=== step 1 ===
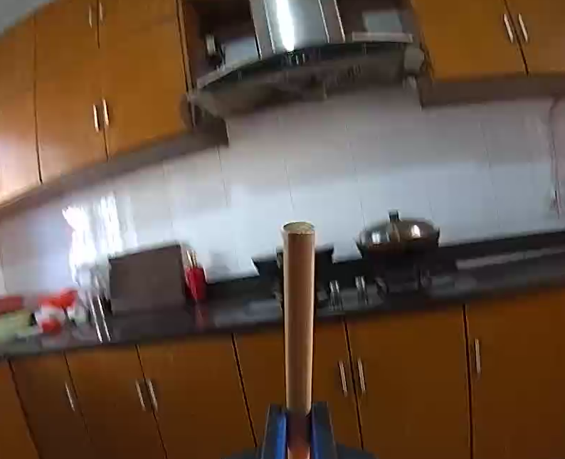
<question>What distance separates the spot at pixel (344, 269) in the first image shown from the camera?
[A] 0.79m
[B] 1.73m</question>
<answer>B</answer>
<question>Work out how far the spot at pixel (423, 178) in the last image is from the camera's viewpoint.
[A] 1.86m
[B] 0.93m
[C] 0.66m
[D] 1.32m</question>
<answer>A</answer>
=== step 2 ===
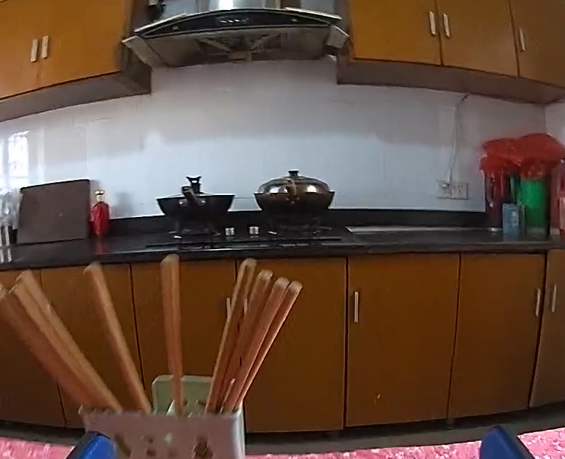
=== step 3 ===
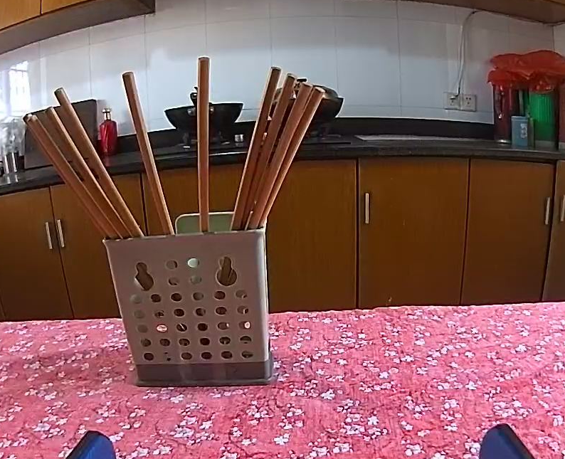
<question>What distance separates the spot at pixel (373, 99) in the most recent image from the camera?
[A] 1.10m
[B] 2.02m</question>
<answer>B</answer>
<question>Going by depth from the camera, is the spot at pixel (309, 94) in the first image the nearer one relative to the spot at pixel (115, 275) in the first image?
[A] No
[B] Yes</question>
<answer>B</answer>
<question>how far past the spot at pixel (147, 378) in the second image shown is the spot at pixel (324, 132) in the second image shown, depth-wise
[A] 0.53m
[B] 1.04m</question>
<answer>A</answer>
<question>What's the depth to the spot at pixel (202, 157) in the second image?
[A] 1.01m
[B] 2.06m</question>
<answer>B</answer>
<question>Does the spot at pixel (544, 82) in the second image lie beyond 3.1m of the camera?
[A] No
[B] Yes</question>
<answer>A</answer>
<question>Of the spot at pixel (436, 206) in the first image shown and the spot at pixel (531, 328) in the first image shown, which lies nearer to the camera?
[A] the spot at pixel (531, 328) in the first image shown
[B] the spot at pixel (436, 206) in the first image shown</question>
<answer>A</answer>
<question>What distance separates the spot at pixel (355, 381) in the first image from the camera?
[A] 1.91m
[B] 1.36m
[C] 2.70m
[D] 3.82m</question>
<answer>B</answer>
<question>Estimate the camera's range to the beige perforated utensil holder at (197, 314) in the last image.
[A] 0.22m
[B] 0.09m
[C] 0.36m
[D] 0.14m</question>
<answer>C</answer>
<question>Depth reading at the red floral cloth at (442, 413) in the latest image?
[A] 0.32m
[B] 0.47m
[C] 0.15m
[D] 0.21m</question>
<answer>A</answer>
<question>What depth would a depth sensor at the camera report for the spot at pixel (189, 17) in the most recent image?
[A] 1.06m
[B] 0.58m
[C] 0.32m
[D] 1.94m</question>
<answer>D</answer>
